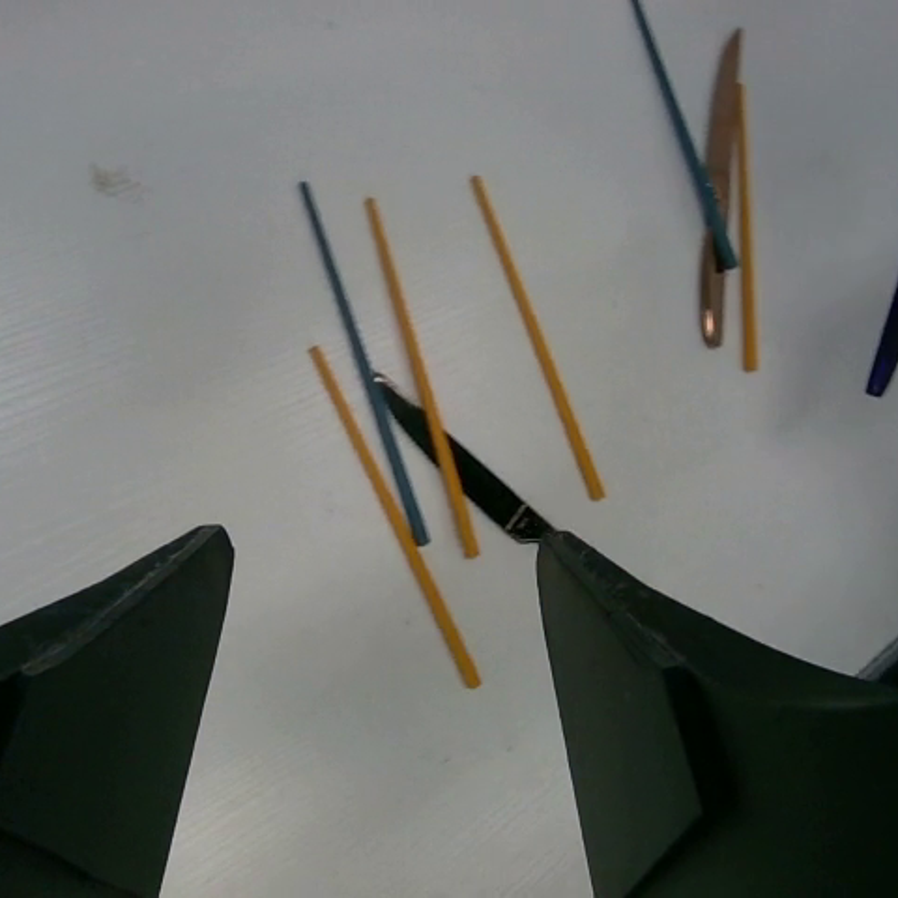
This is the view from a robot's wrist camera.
(1) If the goal is to get the teal stick at (683,131) farther from the photo's vertical midline, should I tap its right or left side?
Solution: left
(2) An arrow drawn on the photo from the black knife at (461,455) to the teal stick at (683,131) points which way horizontally, right or left?
Solution: right
(3) Suppose the picture is drawn on a screen starting at its top row. Which shows up first, the copper knife at (723,146) or the black knife at (461,455)?
Solution: the copper knife
